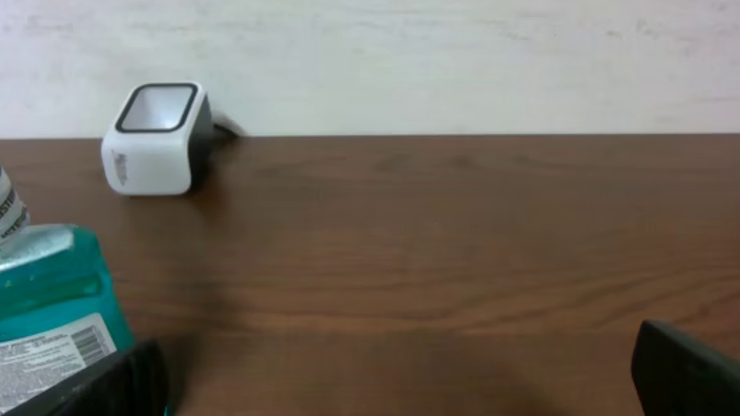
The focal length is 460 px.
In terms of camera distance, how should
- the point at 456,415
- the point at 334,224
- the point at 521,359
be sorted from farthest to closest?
the point at 334,224 → the point at 521,359 → the point at 456,415

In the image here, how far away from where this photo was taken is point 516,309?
329mm

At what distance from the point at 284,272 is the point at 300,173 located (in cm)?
17.3

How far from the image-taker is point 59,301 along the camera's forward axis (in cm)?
19.6

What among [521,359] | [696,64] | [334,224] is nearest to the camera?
[521,359]

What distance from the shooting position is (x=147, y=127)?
0.48 metres

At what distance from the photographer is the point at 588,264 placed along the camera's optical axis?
36.8 centimetres

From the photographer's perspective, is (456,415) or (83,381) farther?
(456,415)

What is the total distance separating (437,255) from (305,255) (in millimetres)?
110

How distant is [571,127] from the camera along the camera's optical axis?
1.913 feet

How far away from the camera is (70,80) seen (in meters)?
0.59

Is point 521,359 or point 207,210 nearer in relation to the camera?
point 521,359

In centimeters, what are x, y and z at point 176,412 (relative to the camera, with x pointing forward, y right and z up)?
(27.1, -11.1, -11.8)

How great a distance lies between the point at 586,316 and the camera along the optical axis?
32.0cm

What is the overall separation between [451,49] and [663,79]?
0.26 m

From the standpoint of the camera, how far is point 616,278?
35.3 centimetres

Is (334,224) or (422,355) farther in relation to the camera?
(334,224)

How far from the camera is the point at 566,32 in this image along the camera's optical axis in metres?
0.52

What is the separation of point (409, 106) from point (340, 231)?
0.762 feet

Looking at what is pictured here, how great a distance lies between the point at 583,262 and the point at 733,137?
1.252 ft

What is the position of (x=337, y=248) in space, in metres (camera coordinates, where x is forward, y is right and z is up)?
(0.398, -0.028, -0.035)

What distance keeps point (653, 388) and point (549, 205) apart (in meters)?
0.38

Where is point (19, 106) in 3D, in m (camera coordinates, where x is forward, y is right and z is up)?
(0.607, -0.451, 0.132)
